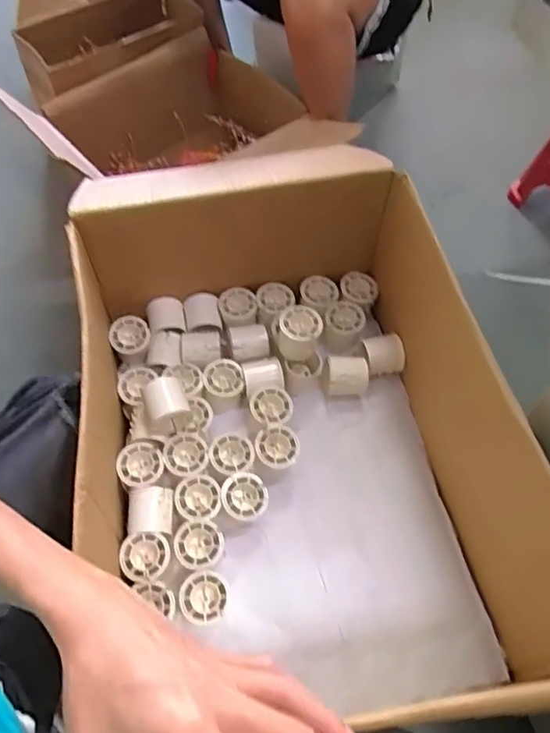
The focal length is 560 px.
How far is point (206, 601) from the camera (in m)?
0.61
